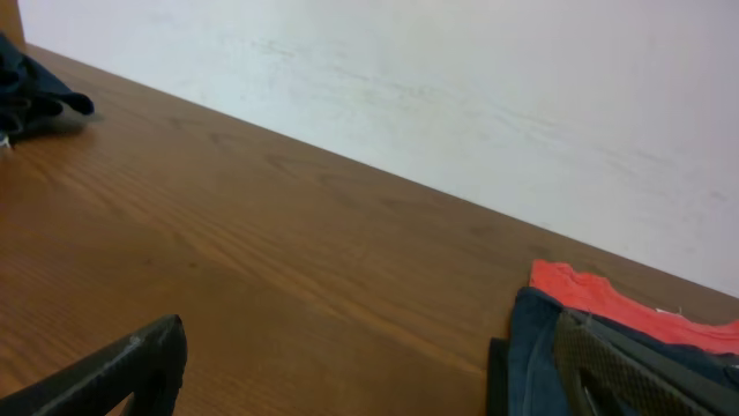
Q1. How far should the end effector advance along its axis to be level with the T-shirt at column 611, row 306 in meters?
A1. 0.275 meters

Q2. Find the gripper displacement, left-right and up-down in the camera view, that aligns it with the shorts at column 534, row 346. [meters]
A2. right 0.147 meters / down 0.177 meters

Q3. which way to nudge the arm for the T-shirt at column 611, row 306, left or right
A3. right

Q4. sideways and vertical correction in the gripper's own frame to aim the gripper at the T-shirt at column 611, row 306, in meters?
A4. right 0.284 meters / down 0.215 meters

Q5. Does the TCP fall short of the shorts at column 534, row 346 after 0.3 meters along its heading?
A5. no

